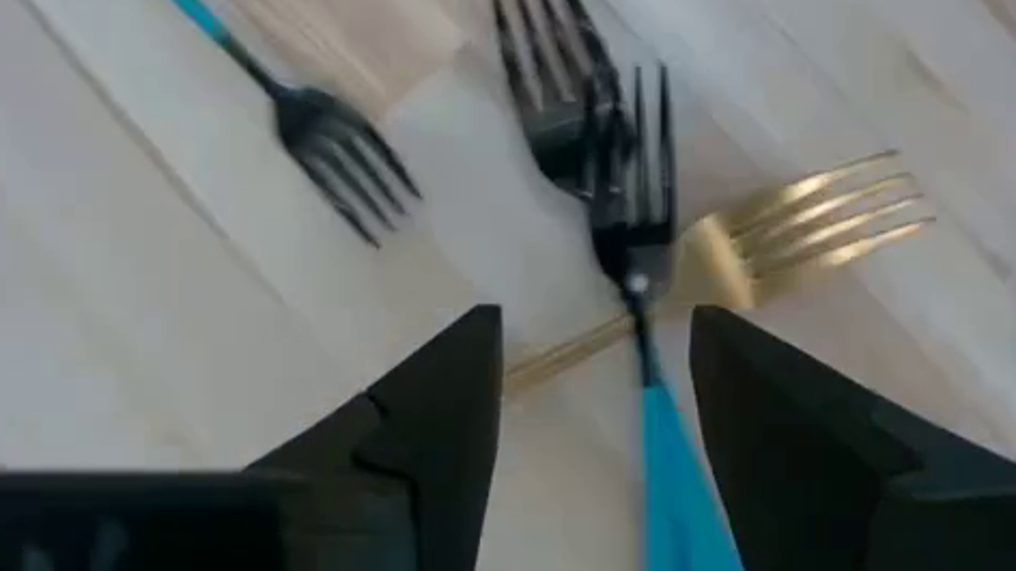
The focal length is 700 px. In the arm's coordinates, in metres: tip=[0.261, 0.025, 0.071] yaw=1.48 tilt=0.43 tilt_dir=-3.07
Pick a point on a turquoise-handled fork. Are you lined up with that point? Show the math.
Turquoise-handled fork: at (636, 289)
Spot straight below the gripper: (594, 303)
Gap right in the image ≈ 0.011 m
Gap up in the image ≈ 0.004 m
Image right, in the arm's axes = (cos(yaw), sin(yaw)) = (cos(1.48), sin(1.48)) = (0.091, 0.996)
Image up, in the arm's axes = (-sin(yaw), cos(yaw)) = (-0.996, 0.091)
Move = gap right * image right + gap up * image up = 0.011 * (0.091, 0.996) + 0.004 * (-0.996, 0.091) = (-0.003, 0.011) m
Goal = tip + move = (0.261, 0.025) + (-0.003, 0.011) = (0.258, 0.036) m
Distance to move = sqrt((-0.003)^2 + 0.011^2) = 0.011 m
Lined up (within 0.02 m)? 0.011 < 0.02, so yes
